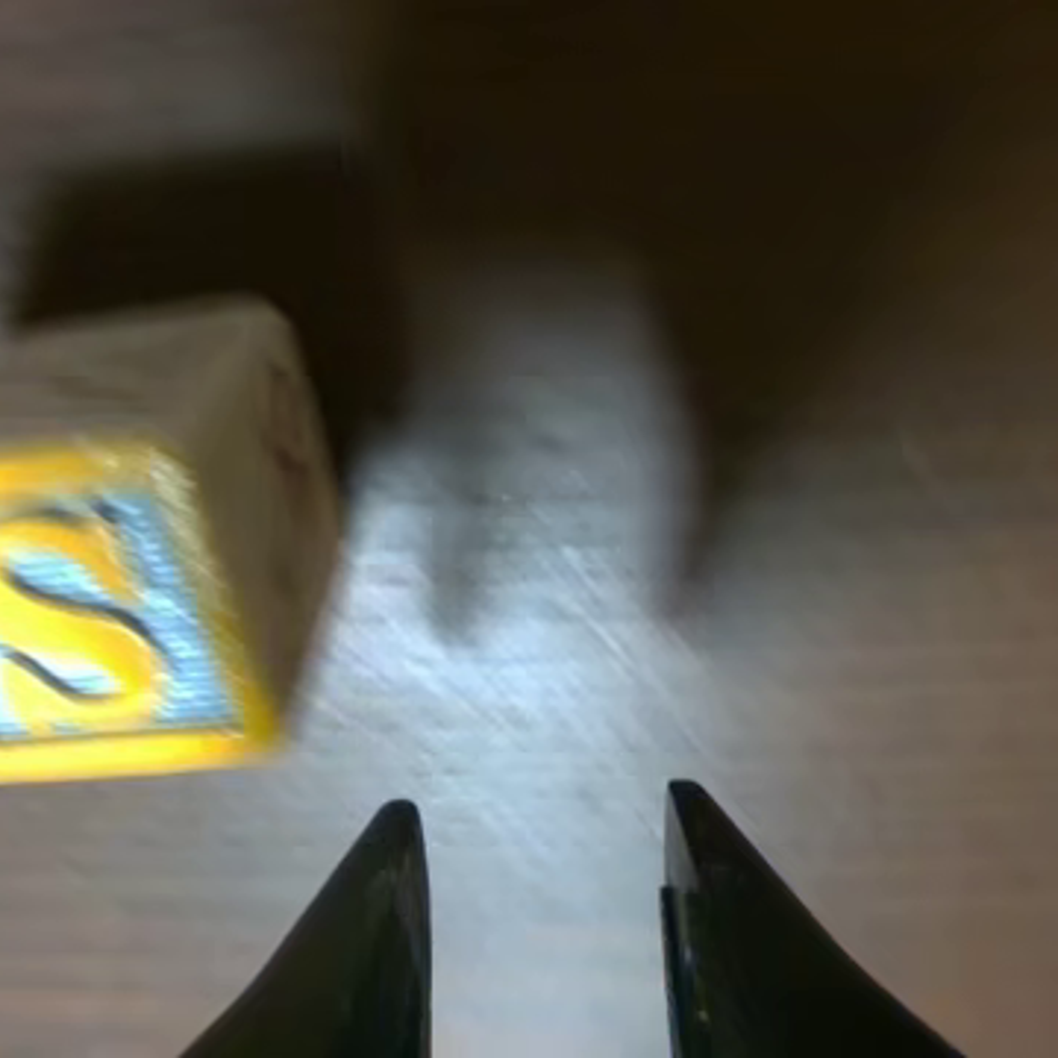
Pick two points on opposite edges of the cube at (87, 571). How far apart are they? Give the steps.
True size ~ 3.9 cm
Edge pixels: (20, 345), (146, 770)
Size in pixels = sqrt((146 - 20)**2 + (770 - 345)**2) = 443 px
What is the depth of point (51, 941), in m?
0.140
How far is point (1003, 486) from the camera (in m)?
0.098
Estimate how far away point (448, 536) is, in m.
0.103
